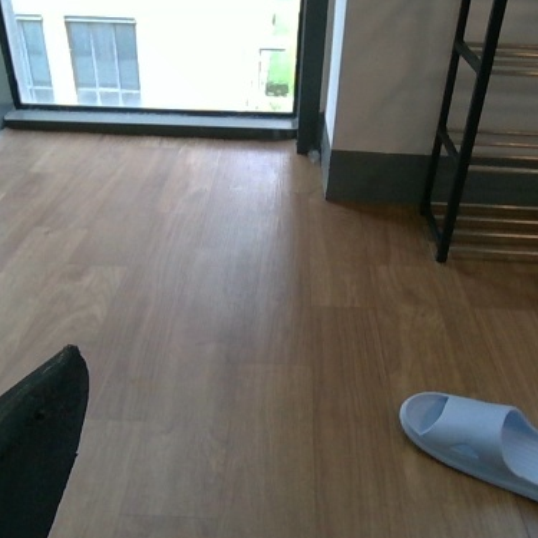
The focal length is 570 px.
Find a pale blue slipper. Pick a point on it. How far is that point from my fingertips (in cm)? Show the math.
Where the fingertips would meet: pixel (313, 366), depth: about 10.2 cm
Pale blue slipper: pixel (485, 439), depth: about 64.9 cm
Ahead = object depth - fingertip depth = 64.9 - 10.2 = 54.7 cm
Right of the fingertips: about 24.4 cm
Down from the fingertips: about 20.0 cm
Straight-line distance = sqrt(ahead^2 + right^2 + down^2) = sqrt(54.7^2 + 24.4^2 + 20.0^2) = 63.1 cm
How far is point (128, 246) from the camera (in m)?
1.07
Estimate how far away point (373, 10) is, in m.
1.04
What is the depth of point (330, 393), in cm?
77.3
